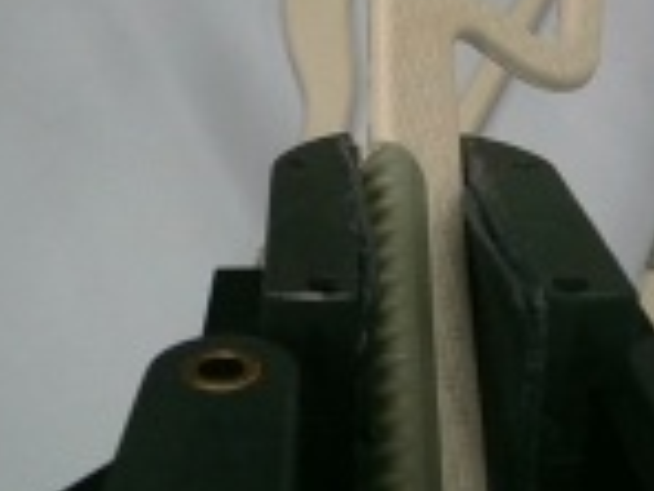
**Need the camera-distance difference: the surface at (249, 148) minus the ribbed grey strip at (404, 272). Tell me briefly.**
The surface at (249, 148) is farther by 0.137 meters.

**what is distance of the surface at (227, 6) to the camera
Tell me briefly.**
0.241 meters, roughly.

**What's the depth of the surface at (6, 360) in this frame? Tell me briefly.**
That's 0.203 meters.

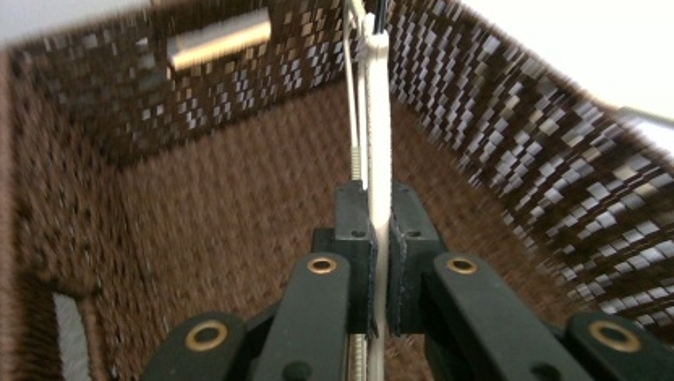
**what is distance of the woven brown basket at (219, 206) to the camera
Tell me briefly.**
0.275 meters, roughly.

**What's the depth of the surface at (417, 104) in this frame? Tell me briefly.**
That's 0.304 meters.

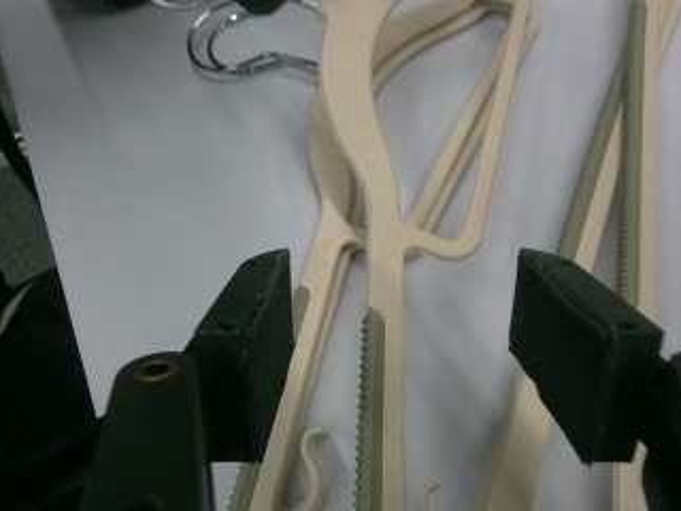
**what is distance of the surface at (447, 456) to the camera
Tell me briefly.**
0.132 meters, roughly.

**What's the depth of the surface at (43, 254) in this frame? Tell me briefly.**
That's 1.067 meters.

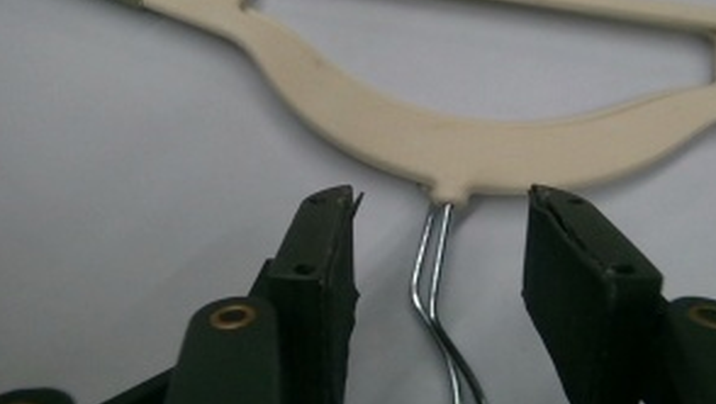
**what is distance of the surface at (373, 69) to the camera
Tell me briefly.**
0.156 meters, roughly.

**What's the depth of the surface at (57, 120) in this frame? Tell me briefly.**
That's 0.155 meters.

